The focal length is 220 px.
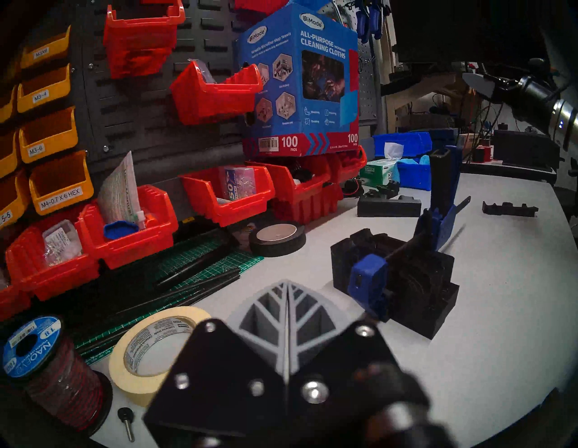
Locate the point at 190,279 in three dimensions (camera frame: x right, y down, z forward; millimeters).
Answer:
(-164, 91, 356)

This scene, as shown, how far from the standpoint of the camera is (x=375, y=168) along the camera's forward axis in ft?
2.261

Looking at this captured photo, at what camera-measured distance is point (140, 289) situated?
1.098ft

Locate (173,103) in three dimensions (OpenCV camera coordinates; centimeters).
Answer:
(-22.1, -23.4, 38.8)

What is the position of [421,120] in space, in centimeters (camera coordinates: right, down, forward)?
(77.7, -61.0, 117.9)

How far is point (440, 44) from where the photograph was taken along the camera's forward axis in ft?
1.675

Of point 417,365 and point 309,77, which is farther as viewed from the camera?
point 309,77

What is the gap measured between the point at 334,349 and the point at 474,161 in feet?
3.878

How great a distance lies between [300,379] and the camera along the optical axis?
0.055m

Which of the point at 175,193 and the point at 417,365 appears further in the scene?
the point at 175,193

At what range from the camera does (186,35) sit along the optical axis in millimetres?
366

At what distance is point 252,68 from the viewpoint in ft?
1.066

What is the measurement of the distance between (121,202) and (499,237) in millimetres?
592

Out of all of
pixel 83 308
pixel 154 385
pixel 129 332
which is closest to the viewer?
pixel 154 385

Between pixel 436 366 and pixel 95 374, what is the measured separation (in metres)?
0.323

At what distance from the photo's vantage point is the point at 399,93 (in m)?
0.998

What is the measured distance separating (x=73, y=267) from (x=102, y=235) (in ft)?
0.171

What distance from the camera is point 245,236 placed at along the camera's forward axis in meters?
0.451

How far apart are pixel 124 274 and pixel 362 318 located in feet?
1.410

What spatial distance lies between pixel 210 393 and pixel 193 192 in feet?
1.183

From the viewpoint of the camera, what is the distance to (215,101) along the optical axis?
303 millimetres

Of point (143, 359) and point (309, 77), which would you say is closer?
point (143, 359)

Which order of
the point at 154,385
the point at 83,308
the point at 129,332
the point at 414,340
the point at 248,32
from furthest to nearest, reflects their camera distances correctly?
the point at 248,32
the point at 83,308
the point at 129,332
the point at 414,340
the point at 154,385
